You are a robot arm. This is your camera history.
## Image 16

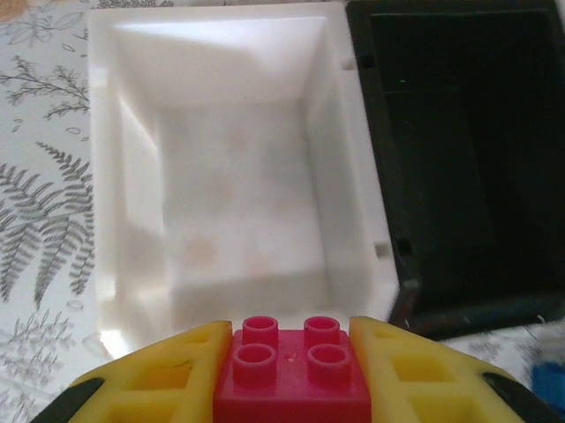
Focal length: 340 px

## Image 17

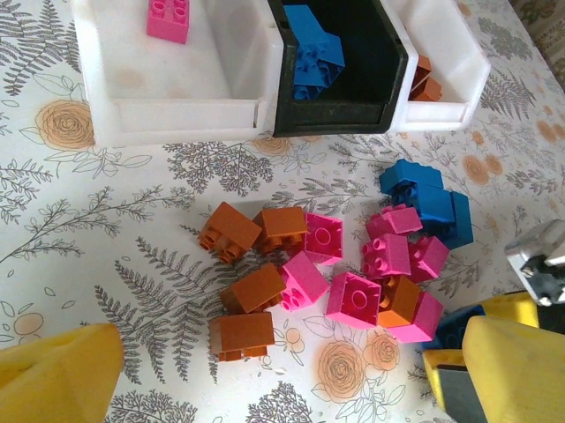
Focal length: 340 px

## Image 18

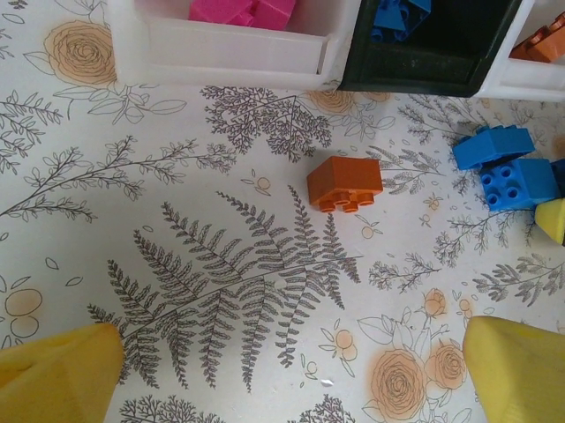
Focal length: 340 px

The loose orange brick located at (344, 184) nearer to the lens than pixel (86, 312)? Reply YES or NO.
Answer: NO.
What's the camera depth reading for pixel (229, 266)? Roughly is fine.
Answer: Roughly 0.18 meters.
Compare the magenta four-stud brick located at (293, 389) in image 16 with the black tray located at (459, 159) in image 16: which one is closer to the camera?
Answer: The magenta four-stud brick.
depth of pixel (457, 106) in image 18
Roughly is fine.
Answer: Roughly 0.29 meters.
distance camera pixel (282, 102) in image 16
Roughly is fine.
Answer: Roughly 0.23 meters.
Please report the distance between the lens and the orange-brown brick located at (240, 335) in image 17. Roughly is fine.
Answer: Roughly 0.19 meters.
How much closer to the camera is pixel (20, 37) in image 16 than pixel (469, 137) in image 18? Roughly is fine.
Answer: 0.06 meters.
